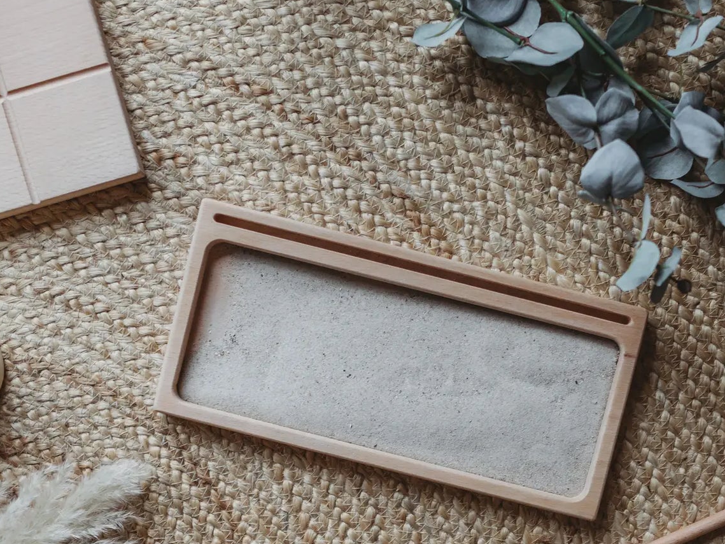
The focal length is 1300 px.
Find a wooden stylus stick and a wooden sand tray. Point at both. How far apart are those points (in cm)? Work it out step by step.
Wooden stylus stick: at (682, 536), depth ~ 84.5 cm
Wooden sand tray: at (399, 359), depth ~ 84.9 cm
Gap in the image plane ~ 21.7 cm
Depth gap = 84.9 - 84.5 = 0.4 cm
Straight-line distance = sqrt(gap in the image plane**2 + depth gap**2) = sqrt(21.7**2 + 0.4**2) = 21.7 cm
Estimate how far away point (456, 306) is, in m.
0.848
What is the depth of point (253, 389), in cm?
85.2
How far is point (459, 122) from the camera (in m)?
0.846
